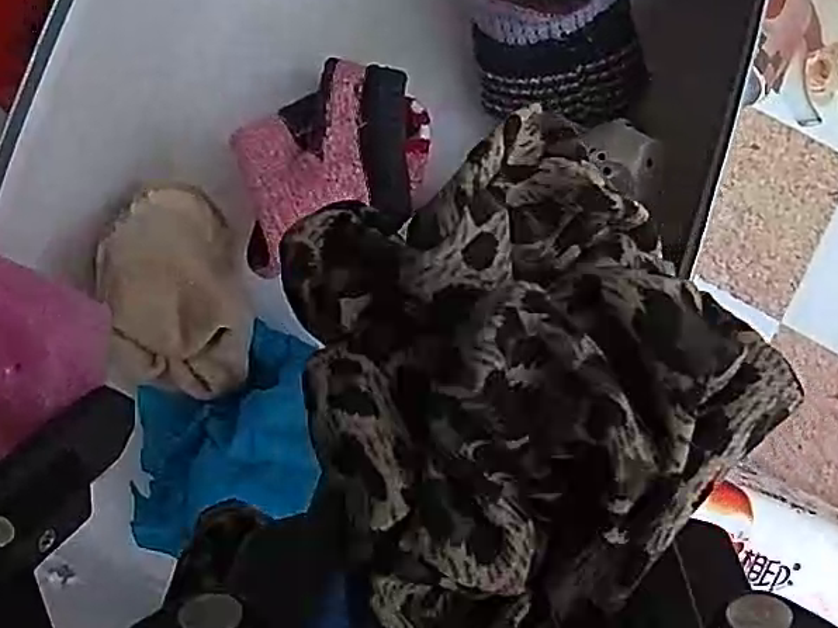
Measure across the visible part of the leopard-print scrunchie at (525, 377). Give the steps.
True size ≈ 4.8 cm
Opposite edges: (322, 470), (761, 444)
Apparent size = √((761 - 322)² + (470 - 444)²) = 440 px
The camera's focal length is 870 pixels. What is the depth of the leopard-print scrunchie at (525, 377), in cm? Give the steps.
Depth = focal length × true size / apparent size = 870 × 4.8 / 440 = 9.5 cm
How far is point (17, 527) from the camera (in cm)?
12.6
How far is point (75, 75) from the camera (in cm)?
25.5
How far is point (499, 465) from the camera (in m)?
0.09
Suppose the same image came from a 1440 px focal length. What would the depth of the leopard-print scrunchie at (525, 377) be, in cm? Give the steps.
Depth = focal length × true size / apparent size = 1440 × 4.8 / 440 = 15.7 cm
